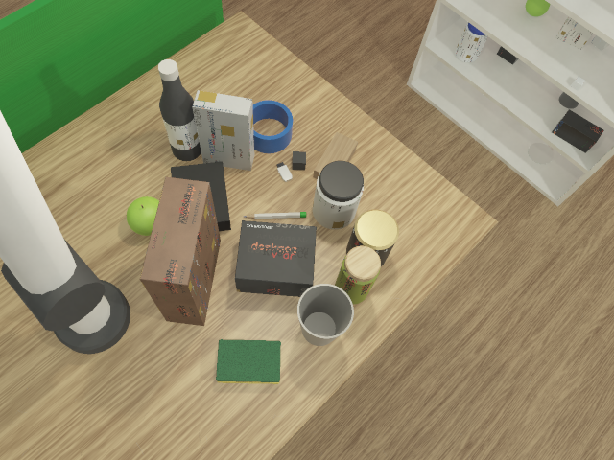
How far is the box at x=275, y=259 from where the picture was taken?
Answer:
88.9 cm
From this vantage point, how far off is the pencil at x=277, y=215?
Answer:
99.1 cm
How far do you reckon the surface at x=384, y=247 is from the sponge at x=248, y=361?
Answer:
28.5 cm
